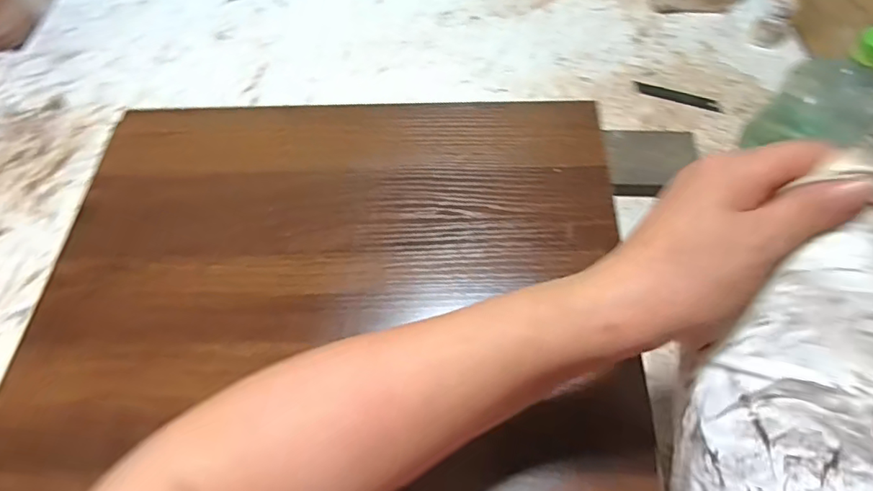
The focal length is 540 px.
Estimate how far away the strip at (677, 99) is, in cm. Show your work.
Opposite edges: (634, 85), (721, 107)
True span ≈ 10.4 cm
Span in pixels = sqrt((721 - 634)^2 + (107 - 85)^2) = 90 px
Distance from the camera = focal length * true span / span in pixels = 540 * 10.4 / 90 = 62.4 cm
